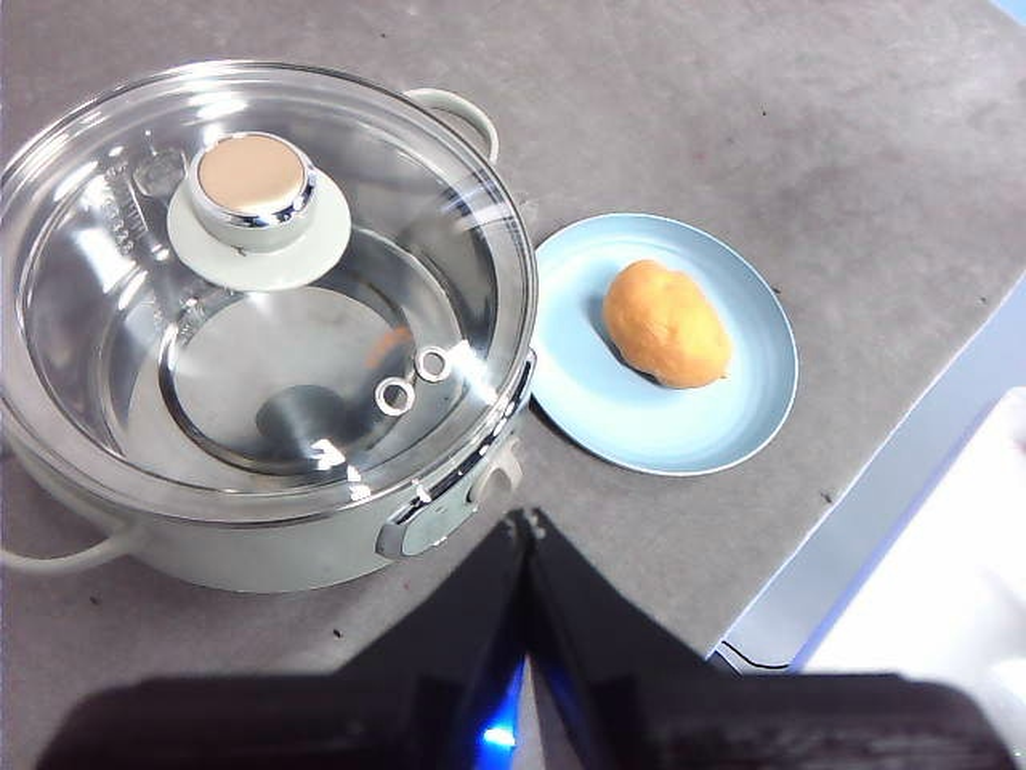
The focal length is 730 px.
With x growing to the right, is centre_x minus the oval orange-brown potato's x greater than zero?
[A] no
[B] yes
[A]
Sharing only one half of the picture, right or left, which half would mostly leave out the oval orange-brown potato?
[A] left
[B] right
[A]
